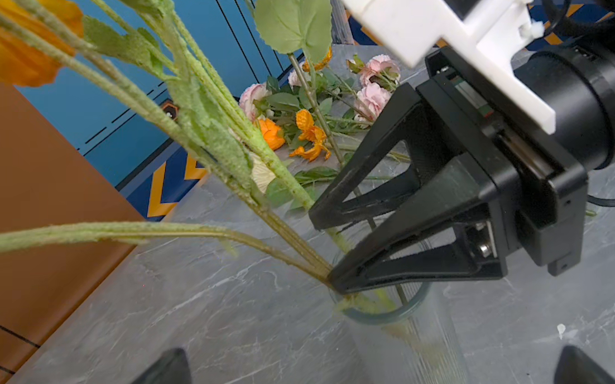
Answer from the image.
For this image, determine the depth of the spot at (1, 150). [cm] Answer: 54.2
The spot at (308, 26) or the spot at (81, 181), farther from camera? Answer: spot at (81, 181)
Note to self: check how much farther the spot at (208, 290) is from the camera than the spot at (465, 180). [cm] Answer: 41.1
